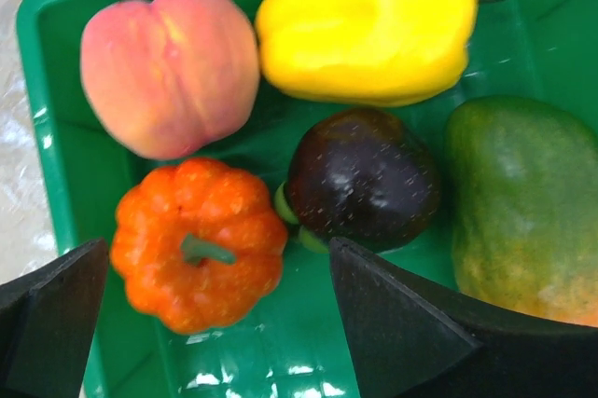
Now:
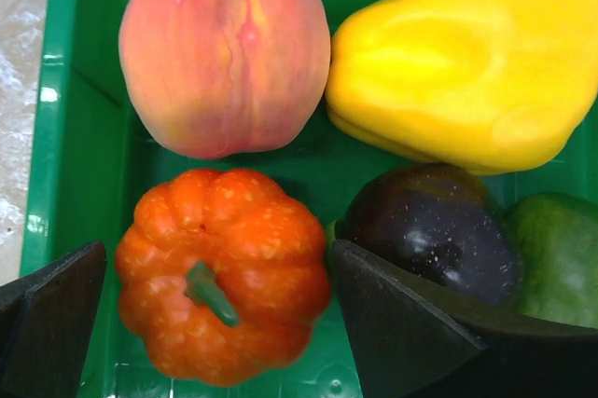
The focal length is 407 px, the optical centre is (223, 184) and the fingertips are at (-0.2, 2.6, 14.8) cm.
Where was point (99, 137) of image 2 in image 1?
[98, 164]
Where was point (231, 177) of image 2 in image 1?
[190, 164]
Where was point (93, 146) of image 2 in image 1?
[95, 172]
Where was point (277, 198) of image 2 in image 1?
[227, 169]
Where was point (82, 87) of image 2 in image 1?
[71, 130]
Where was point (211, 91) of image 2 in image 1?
[157, 105]
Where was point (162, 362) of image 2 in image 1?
[180, 323]
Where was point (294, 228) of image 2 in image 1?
[248, 186]
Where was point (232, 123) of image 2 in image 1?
[184, 124]
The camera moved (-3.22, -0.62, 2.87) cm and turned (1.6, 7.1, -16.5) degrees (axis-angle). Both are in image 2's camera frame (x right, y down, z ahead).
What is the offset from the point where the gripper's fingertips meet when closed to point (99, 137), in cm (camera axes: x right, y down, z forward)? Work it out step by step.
Match in image 1: (98, 164)
Lens distortion: small
Corrected for the turn = (98, 164) rotated by (-1.6, -7.1, 16.5) degrees = (51, 131)
Parallax in x = 51 - 99 = -48 px
Pixels from centre = 51 - 223 = -172 px
Depth = (focal length · move right - pixels from centre · move ahead) / parallax = (407 · (-3.22) - (-172) · 2.87) / (-48) = (-1310.54 - (-493.64)) / (-48) = -816.9 / (-48) = 17.0 cm
Right of the camera = (x - centre x) · depth / focal length = (99 - 223) · 17.0 / 407 = -5.2 cm
Down from the camera = (y - centre y) · depth / focal length = (137 - 184) · 17.0 / 407 = -2.0 cm
Offset = (right, down, depth) - fingertips = (-5.2, -2.0, 17.0) - (-0.2, 2.6, 14.8) = (-5.0, -4.6, 2.2) cm
Between the fingers? no
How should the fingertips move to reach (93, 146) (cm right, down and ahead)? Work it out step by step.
Match in image 1: (95, 172)
Lens distortion: small
Corrected for the turn = (95, 172) rotated by (-1.6, -7.1, 16.5) degrees = (46, 138)
Parallax in x = 46 - 93 = -47 px
Pixels from centre = 46 - 223 = -177 px
Depth = (focal length · move right - pixels from centre · move ahead) / parallax = (407 · (-3.22) - (-177) · 2.87) / (-47) = (-1310.54 - (-507.99)) / (-47) = -802.55 / (-47) = 17.1 cm
Right of the camera = (x - centre x) · depth / focal length = (93 - 223) · 17.1 / 407 = -5.5 cm
Down from the camera = (y - centre y) · depth / focal length = (146 - 184) · 17.1 / 407 = -1.6 cm
Offset = (right, down, depth) - fingertips = (-5.5, -1.6, 17.1) - (-0.2, 2.6, 14.8) = (-5.3, -4.2, 2.3) cm
Between the fingers? no
